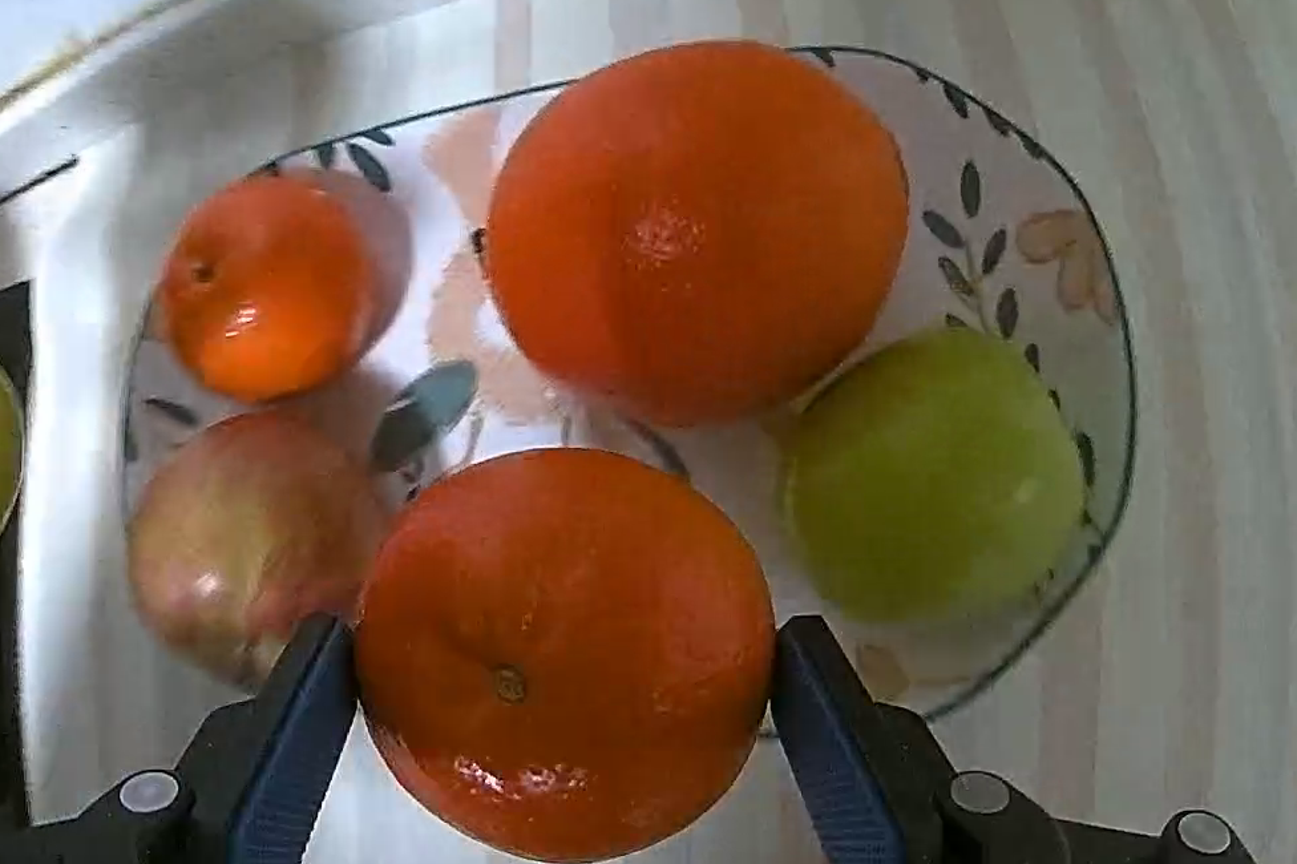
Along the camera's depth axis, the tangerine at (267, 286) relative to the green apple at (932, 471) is farther.
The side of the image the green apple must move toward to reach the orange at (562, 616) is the left.
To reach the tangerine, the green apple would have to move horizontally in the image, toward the left.
